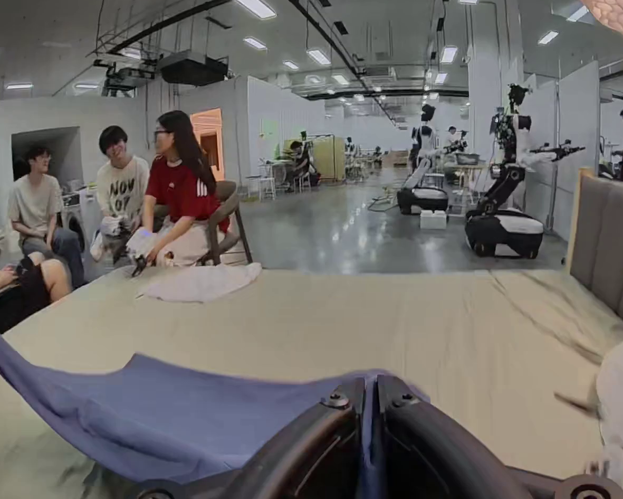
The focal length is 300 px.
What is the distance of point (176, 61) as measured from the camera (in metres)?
5.395

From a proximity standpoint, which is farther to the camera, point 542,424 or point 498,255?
point 498,255

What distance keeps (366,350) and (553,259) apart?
2.427 meters

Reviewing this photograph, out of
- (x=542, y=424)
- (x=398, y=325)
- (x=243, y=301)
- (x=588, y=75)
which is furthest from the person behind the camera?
(x=588, y=75)

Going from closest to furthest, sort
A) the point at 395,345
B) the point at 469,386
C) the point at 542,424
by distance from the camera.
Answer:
the point at 542,424 < the point at 469,386 < the point at 395,345

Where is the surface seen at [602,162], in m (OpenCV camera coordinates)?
(2.631, -0.848, 1.777)

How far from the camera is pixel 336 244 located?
317.4 centimetres

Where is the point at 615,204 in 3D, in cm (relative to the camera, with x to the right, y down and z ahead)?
(81.4, -13.1, 51.5)

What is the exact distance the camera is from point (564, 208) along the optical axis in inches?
91.00

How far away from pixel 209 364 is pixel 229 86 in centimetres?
728.8

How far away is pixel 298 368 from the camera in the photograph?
65.2 cm

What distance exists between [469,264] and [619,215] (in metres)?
1.840

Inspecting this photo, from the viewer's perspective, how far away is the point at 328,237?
11.338 ft

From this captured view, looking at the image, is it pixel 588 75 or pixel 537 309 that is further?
pixel 588 75

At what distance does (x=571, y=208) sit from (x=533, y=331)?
2.568m

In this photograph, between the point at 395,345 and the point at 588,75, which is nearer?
the point at 395,345

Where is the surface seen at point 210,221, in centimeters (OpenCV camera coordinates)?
(-52.6, -14.1, 150.6)

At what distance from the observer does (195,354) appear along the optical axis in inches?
28.97

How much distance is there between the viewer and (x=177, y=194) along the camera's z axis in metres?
1.471

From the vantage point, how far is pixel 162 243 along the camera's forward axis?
4.627 feet

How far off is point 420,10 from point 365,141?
11.483 ft

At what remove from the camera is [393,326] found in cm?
76.6

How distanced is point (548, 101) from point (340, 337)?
3.580m
